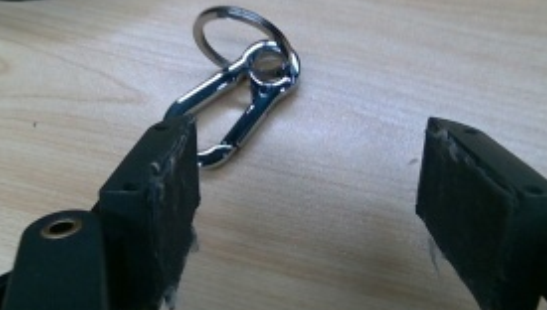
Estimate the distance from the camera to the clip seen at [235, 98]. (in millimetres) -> 135
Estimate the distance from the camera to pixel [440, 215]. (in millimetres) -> 87
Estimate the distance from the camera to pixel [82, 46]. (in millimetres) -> 146
